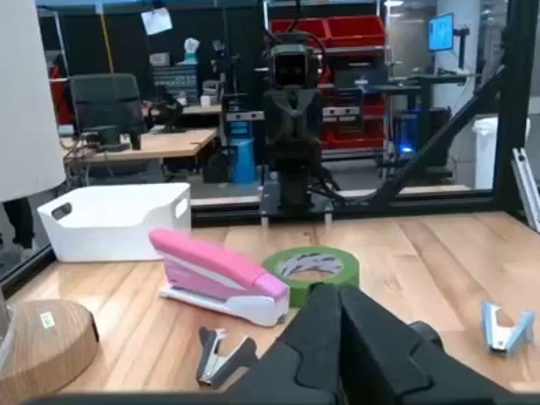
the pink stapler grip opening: 6.6 cm
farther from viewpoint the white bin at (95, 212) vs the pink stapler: The white bin
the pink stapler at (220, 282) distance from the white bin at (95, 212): 35.6 cm
